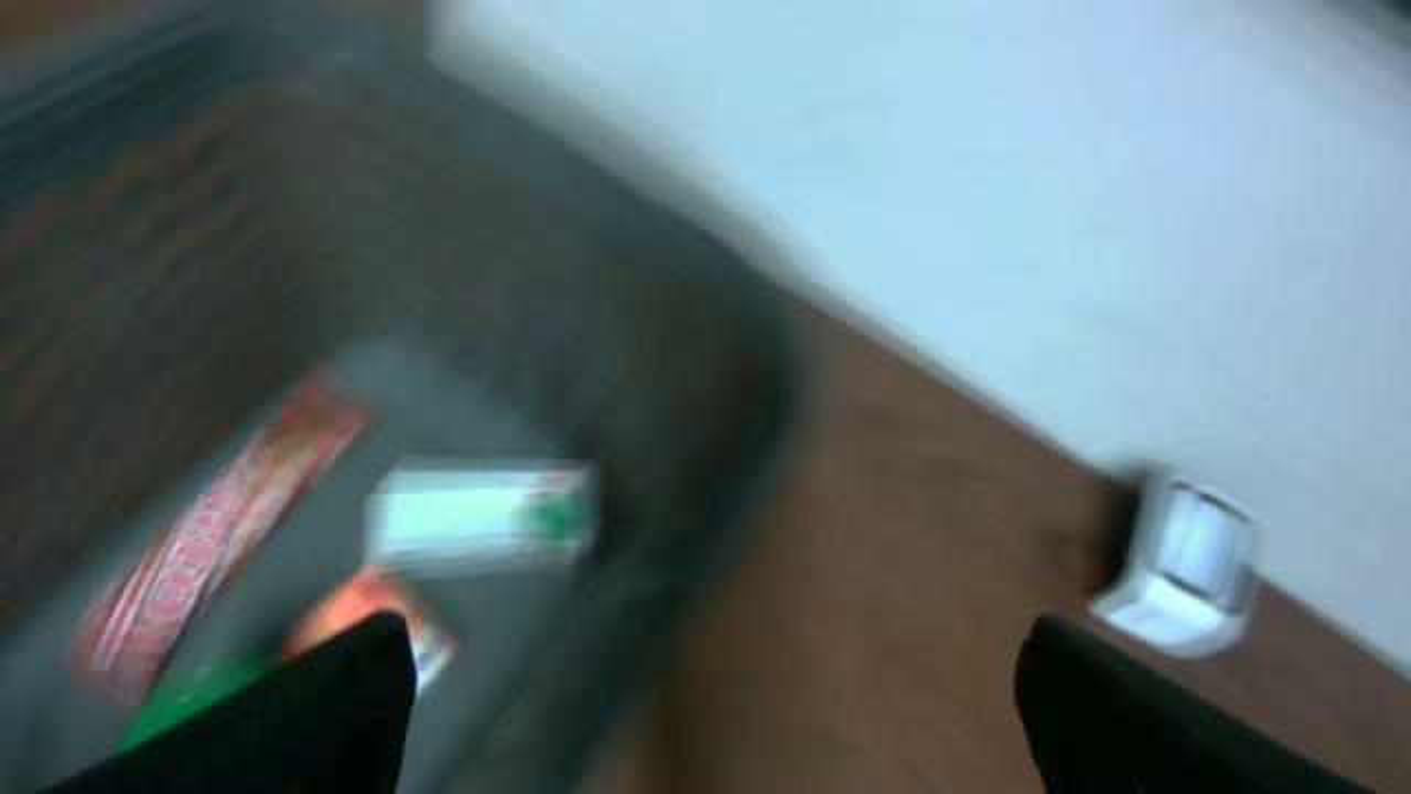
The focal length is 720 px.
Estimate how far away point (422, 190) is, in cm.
38.6
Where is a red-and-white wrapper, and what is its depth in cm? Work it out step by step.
Position in the image: (135, 620)
Endpoints: (185, 511), (245, 559)
Apparent size = √((245 − 185)² + (559 − 511)²) = 77 px
True size ≈ 4.4 cm
Distance = focal length × true size / apparent size = 720 × 4.4 / 77 = 41.1 cm
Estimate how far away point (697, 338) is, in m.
0.361
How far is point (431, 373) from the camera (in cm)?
48.9
